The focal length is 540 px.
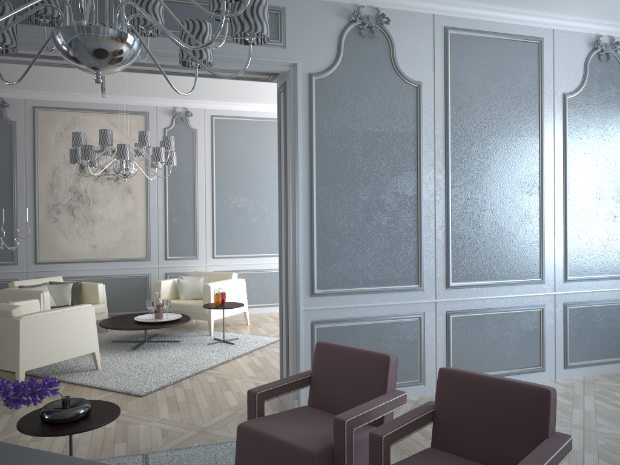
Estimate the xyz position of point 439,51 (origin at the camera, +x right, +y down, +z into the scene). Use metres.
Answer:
(0.90, -1.20, 3.75)

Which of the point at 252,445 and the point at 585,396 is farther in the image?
the point at 585,396

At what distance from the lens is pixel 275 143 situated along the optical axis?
281 inches

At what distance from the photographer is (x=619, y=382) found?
4.00 meters

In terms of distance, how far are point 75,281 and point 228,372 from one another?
8.71ft

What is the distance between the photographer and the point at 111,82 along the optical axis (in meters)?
5.84

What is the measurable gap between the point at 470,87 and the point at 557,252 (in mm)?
1422

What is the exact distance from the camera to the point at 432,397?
3712 mm

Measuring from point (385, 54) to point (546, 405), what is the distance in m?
2.50

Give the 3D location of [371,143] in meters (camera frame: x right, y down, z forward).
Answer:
(0.41, -0.54, 3.60)

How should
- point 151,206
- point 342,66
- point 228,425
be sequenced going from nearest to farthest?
1. point 228,425
2. point 342,66
3. point 151,206

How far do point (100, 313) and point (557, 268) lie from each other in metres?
4.57

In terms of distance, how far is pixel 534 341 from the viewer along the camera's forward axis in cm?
401

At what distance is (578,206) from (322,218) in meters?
2.09

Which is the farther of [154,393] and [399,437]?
[154,393]

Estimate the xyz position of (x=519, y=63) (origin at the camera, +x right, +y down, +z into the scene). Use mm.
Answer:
(1543, -1175, 3961)

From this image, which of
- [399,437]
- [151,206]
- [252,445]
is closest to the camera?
[399,437]

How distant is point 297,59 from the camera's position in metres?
3.44

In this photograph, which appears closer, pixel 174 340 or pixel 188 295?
pixel 174 340

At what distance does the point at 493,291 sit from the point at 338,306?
47.3 inches

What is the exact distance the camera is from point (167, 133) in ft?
22.0

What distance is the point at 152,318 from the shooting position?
17.8 ft

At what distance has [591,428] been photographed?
3147mm
